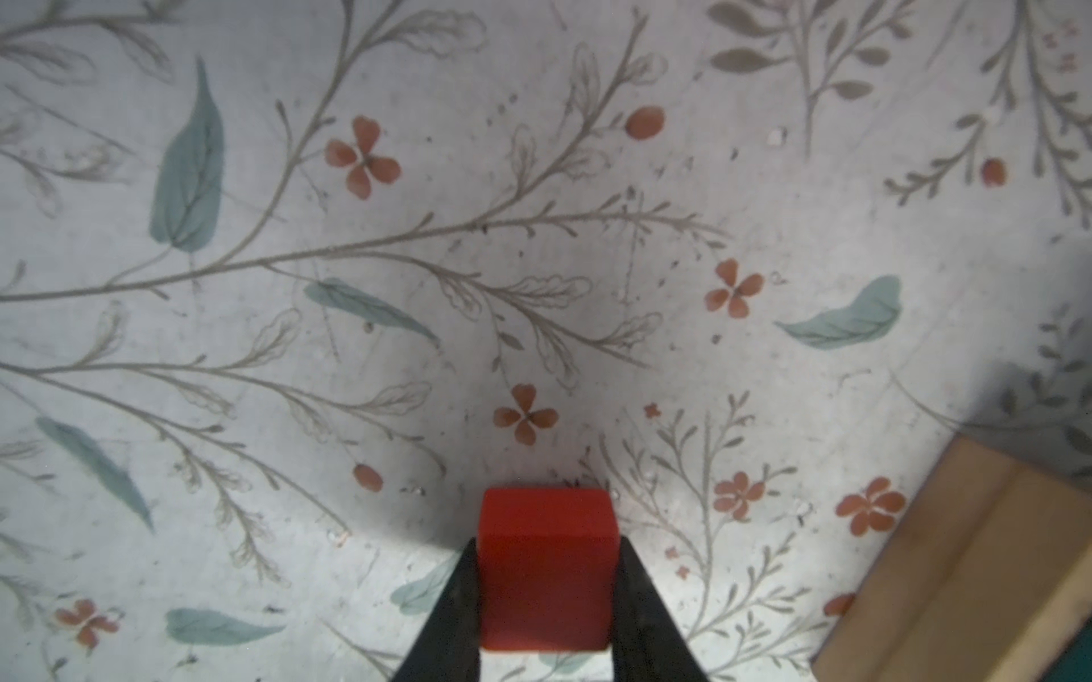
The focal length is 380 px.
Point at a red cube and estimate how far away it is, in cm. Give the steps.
Location: (547, 531)
Edge pixels: (478, 569), (615, 569)
Span in the image = 615 - 478 = 137 px
True span ~ 2.9 cm
Distance = focal length * true span / span in the image = 380 * 2.9 / 137 = 8.0 cm
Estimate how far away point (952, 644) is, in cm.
8.4
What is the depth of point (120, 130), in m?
0.077
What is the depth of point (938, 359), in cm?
9.1
